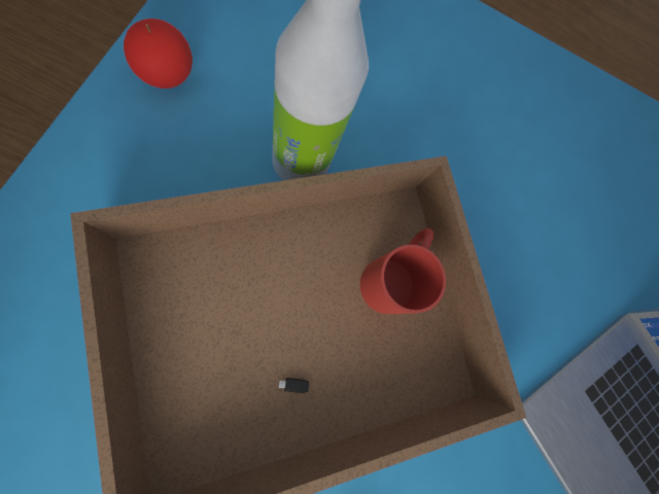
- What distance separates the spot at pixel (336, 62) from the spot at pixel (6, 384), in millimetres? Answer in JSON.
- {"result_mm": 443}
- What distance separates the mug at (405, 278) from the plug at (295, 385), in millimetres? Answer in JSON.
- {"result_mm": 186}
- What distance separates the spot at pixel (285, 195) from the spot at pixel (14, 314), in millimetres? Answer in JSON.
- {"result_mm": 313}
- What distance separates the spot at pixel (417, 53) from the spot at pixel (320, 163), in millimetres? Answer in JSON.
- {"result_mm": 284}
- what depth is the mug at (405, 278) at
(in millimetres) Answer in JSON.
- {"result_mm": 442}
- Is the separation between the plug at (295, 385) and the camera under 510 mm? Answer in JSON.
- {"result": true}
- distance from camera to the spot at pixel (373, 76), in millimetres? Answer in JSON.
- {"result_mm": 503}
